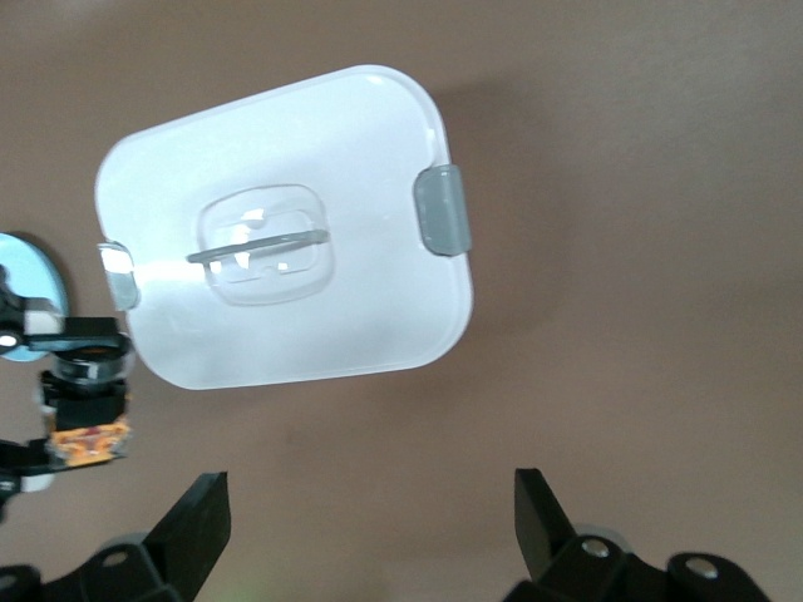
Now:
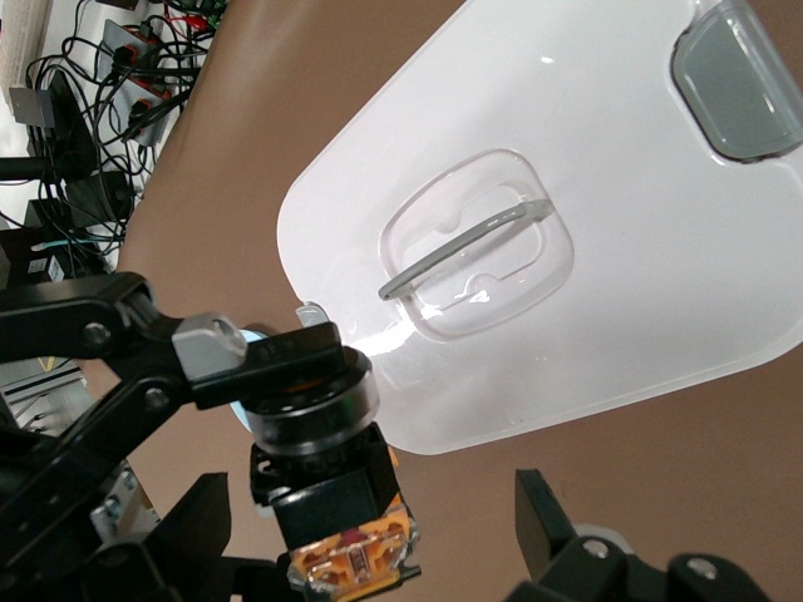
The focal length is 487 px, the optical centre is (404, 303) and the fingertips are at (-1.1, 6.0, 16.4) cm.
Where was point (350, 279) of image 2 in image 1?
[162, 235]
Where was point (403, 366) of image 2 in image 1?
[188, 316]
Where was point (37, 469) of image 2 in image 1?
out of view
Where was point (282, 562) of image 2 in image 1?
[43, 439]
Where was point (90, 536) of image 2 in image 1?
out of view
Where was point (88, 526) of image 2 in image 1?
out of view
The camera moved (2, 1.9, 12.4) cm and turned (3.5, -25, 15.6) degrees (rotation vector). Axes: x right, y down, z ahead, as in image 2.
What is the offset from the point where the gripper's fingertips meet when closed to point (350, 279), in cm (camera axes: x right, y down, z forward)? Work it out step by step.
Same point in image 1: (162, 235)
Lens distortion: small, but the parallax is too slight for a reliable depth
Depth ~ 36.6 cm
Right of the camera = (x - centre x) * depth / focal length = (350 - 404) * 36.6 / 487 = -4.1 cm
Down from the camera = (y - centre y) * depth / focal length = (279 - 303) * 36.6 / 487 = -1.8 cm
From the fingertips = (right, down, depth) - fingertips = (-4.1, -1.8, 36.6) - (-1.1, 6.0, 16.4) = (-3.0, -7.8, 20.2) cm
Would closing now pinch that exact spot? no
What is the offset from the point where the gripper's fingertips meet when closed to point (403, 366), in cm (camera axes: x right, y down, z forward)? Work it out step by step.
Same point in image 1: (188, 316)
Lens distortion: small, but the parallax is too slight for a reliable depth
Depth ~ 36.0 cm
Right of the camera = (x - centre x) * depth / focal length = (403 - 404) * 36.0 / 487 = -0.1 cm
Down from the camera = (y - centre y) * depth / focal length = (366 - 303) * 36.0 / 487 = 4.7 cm
From the fingertips = (right, down, depth) - fingertips = (-0.1, 4.7, 36.0) - (-1.1, 6.0, 16.4) = (1.0, -1.3, 19.6) cm
Would closing now pinch that exact spot? no
